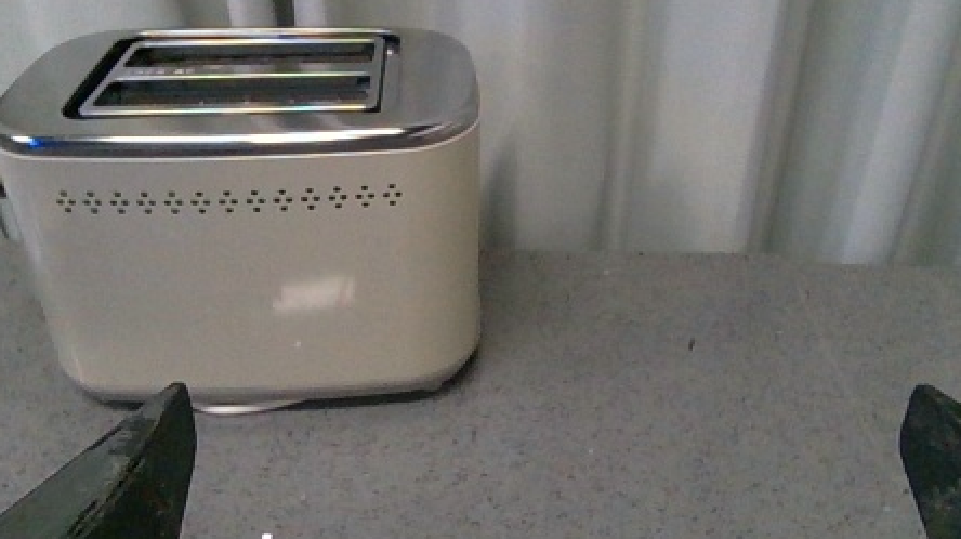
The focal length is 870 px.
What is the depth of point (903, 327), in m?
0.566
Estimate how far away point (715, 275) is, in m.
0.620
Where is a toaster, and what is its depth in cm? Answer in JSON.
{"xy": [245, 204], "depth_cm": 42.0}
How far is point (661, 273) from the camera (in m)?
0.622
